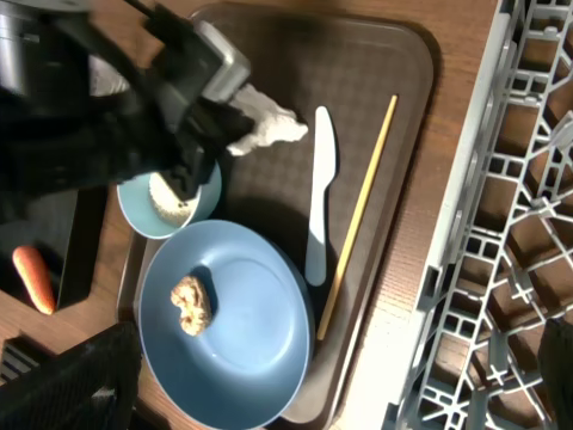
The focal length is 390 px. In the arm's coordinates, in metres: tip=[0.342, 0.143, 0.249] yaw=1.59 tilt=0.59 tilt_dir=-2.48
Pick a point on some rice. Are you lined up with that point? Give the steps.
Rice: at (174, 210)
Spot straight below the gripper: (443, 274)
Gap right in the picture ≈ -0.292 m
Gap up in the picture ≈ 0.048 m
Picture right, in the arm's axes = (cos(yaw), sin(yaw)) = (cos(1.59), sin(1.59)) = (-0.019, 1.000)
Picture up, in the arm's axes = (-sin(yaw), cos(yaw)) = (-1.000, -0.019)
Move = gap right × picture right + gap up × picture up = -0.292 × (-0.019, 1.000) + 0.048 × (-1.000, -0.019) = (-0.042, -0.293) m
Target = tip + move = (0.342, 0.143) + (-0.042, -0.293) = (0.300, -0.150) m
Distance to move = √((-0.042)² + (-0.293)²) = 0.296 m
Lined up (within 0.02 m)? 0.296 ≥ 0.02, so no
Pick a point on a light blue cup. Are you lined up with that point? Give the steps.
Light blue cup: at (140, 214)
Spot straight below the gripper: (443, 274)
Gap right in the picture ≈ -0.324 m
Gap up in the picture ≈ 0.043 m
Picture right, in the arm's axes = (cos(yaw), sin(yaw)) = (cos(1.59), sin(1.59)) = (-0.019, 1.000)
Picture up, in the arm's axes = (-sin(yaw), cos(yaw)) = (-1.000, -0.019)
Move = gap right × picture right + gap up × picture up = -0.324 × (-0.019, 1.000) + 0.043 × (-1.000, -0.019) = (-0.037, -0.325) m
Target = tip + move = (0.342, 0.143) + (-0.037, -0.325) = (0.305, -0.182) m
Distance to move = √((-0.037)² + (-0.325)²) = 0.327 m
Lined up (within 0.02 m)? 0.327 ≥ 0.02, so no
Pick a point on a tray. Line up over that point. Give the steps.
Tray: at (334, 63)
Spot straight below the gripper: (443, 274)
Gap right in the picture ≈ -0.111 m
Gap up in the picture ≈ 0.189 m
Picture right, in the arm's axes = (cos(yaw), sin(yaw)) = (cos(1.59), sin(1.59)) = (-0.019, 1.000)
Picture up, in the arm's axes = (-sin(yaw), cos(yaw)) = (-1.000, -0.019)
Move = gap right × picture right + gap up × picture up = -0.111 × (-0.019, 1.000) + 0.189 × (-1.000, -0.019) = (-0.187, -0.115) m
Target = tip + move = (0.342, 0.143) + (-0.187, -0.115) = (0.155, 0.028) m
Distance to move = √((-0.187)² + (-0.115)²) = 0.220 m
Lined up before moving (within 0.02 m)? 0.220 ≥ 0.02, so no
